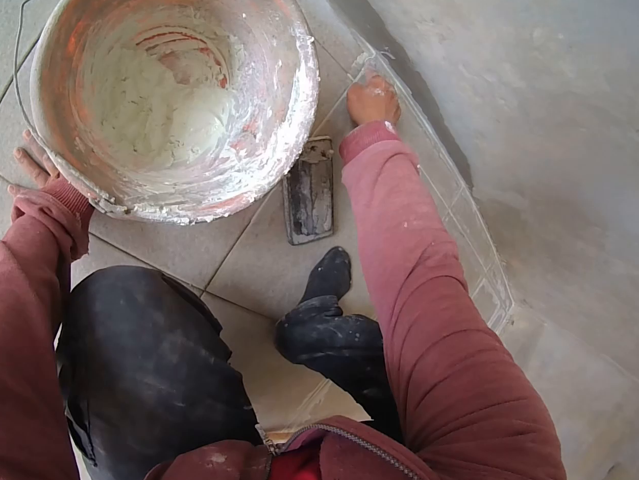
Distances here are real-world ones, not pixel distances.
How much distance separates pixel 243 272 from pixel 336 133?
0.852ft

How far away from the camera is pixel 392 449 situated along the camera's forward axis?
0.458ft

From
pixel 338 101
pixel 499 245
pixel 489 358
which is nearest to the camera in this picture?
pixel 489 358

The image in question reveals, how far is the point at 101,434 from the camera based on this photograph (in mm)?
190

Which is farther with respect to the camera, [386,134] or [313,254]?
[313,254]

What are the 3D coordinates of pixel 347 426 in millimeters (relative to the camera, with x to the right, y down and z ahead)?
(19, 116, 171)

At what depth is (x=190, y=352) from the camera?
24.9cm

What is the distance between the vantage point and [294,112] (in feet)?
0.888

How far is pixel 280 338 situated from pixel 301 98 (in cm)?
39.5

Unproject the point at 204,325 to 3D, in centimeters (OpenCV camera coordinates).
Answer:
(-11.4, 8.6, 29.1)

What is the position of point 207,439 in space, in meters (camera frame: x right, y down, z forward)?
(-0.098, 0.181, 0.228)

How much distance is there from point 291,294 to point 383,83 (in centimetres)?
37.6

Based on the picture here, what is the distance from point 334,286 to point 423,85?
14.70 inches

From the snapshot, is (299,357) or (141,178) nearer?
(141,178)

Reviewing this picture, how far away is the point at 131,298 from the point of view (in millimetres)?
224

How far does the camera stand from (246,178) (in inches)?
10.94

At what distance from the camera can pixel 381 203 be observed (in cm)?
34.1

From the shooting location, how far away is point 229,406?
0.265m

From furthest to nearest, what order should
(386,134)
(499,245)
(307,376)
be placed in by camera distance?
1. (499,245)
2. (307,376)
3. (386,134)

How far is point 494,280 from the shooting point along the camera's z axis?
1042 millimetres

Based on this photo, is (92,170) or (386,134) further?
(386,134)

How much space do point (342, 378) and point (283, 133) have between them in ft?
1.175

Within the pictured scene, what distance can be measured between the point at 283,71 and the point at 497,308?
132.5cm
